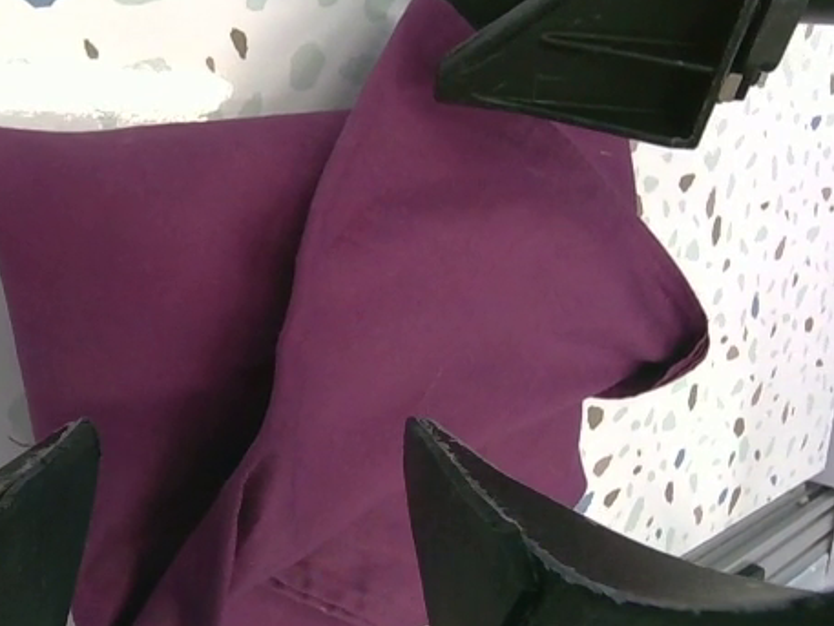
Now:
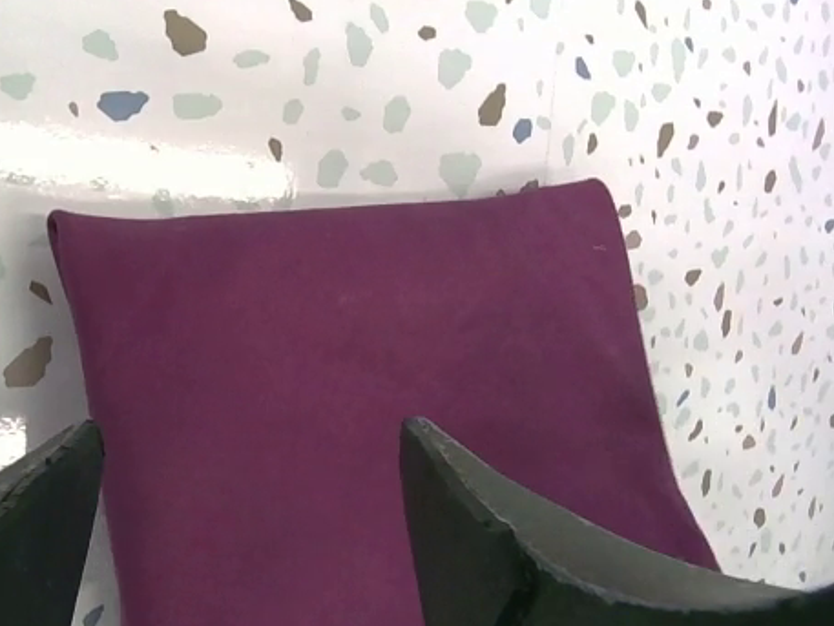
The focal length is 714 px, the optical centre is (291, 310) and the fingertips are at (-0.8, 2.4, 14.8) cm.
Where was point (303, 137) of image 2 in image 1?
[272, 28]
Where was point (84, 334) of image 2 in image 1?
[12, 280]
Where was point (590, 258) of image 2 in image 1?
[599, 165]
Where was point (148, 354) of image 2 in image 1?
[99, 305]
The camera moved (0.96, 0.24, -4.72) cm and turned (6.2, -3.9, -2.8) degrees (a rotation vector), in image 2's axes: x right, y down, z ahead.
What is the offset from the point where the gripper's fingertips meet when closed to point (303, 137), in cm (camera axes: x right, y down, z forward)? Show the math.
In image 1: (272, 28)
Lens distortion: small
Without the rotation = (272, 28) rotated by (-6.2, 3.9, 2.8) degrees = (332, 114)
Shift in x = 332 - 303 = 29 px
Pixels from centre = 332 - 291 = 41 px
Depth = (focal length * move right - pixels from centre * move ahead) / shift = (714 * 0.96 - 41 * (-4.72)) / 29 = (685.44 - (-193.52)) / 29 = 878.96 / 29 = 30.3 cm
Right of the camera = (x - centre x) * depth / focal length = (303 - 291) * 30.3 / 714 = 0.5 cm
Down from the camera = (y - centre y) * depth / focal length = (137 - 310) * 30.3 / 714 = -7.3 cm
From the fingertips = (right, down, depth) - fingertips = (0.5, -7.3, 30.3) - (-0.8, 2.4, 14.8) = (1.3, -9.7, 15.5) cm
Between the fingers? no
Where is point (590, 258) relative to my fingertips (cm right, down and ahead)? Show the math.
In image 1: (599, 165)
Lens distortion: small
Without the rotation = (599, 165) rotated by (-6.2, 3.9, 2.8) degrees = (658, 257)
Shift in x = 658 - 590 = 68 px
Pixels from centre = 658 - 291 = 367 px
Depth = (focal length * move right - pixels from centre * move ahead) / shift = (714 * 0.96 - 367 * (-4.72)) / 68 = (685.44 - (-1732.24)) / 68 = 2417.68 / 68 = 35.6 cm
Right of the camera = (x - centre x) * depth / focal length = (590 - 291) * 35.6 / 714 = 14.9 cm
Down from the camera = (y - centre y) * depth / focal length = (258 - 310) * 35.6 / 714 = -2.6 cm
From the fingertips = (right, down, depth) - fingertips = (14.9, -2.6, 35.6) - (-0.8, 2.4, 14.8) = (15.7, -5.0, 20.8) cm
Between the fingers? no
